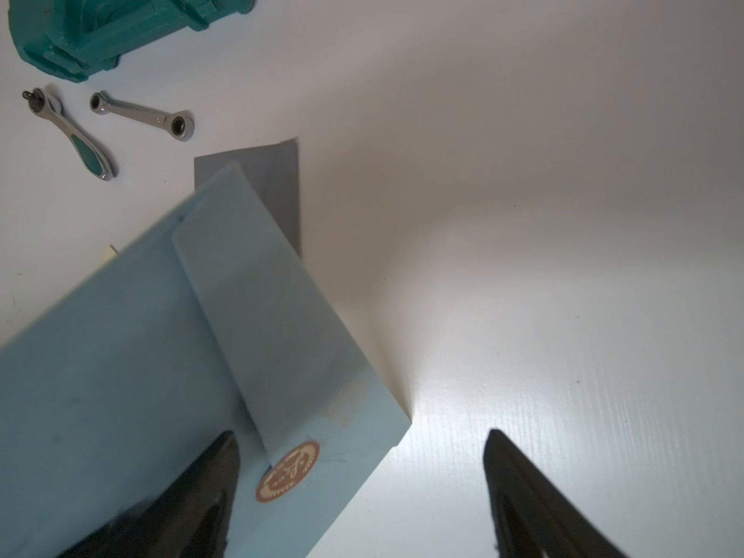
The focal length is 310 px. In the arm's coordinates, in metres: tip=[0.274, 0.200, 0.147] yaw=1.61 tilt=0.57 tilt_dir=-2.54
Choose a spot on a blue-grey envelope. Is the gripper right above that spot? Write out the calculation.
Blue-grey envelope: pixel (96, 387)
Spot straight below the gripper: (421, 352)
Gap right in the picture ≈ -0.051 m
Gap up in the picture ≈ 0.025 m (measured in the arm's xy plane; from this camera angle, the point appears below the landing spot)
Picture right, in the arm's axes = (cos(yaw), sin(yaw)) = (cos(1.61), sin(1.61)) = (-0.039, 0.999)
Picture up, in the arm's axes = (-sin(yaw), cos(yaw)) = (-0.999, -0.039)
Move = gap right × picture right + gap up × picture up = -0.051 × (-0.039, 0.999) + 0.025 × (-0.999, -0.039) = (-0.023, -0.052) m
Target = tip + move = (0.274, 0.200) + (-0.023, -0.052) = (0.251, 0.148) m
Distance to move = √((-0.023)² + (-0.052)²) = 0.057 m
Lined up (within 0.02 m)? 0.057 ≥ 0.02, so no
